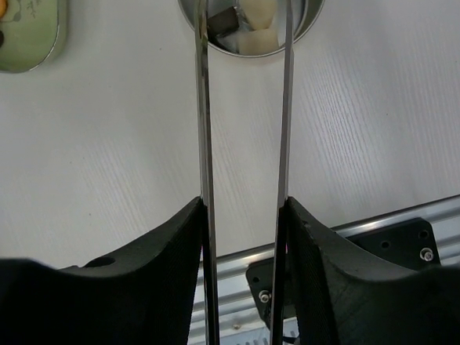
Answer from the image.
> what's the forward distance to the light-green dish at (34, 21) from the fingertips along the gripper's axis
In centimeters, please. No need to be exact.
22 cm.
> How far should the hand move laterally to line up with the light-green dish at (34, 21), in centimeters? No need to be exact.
Left: 21 cm.
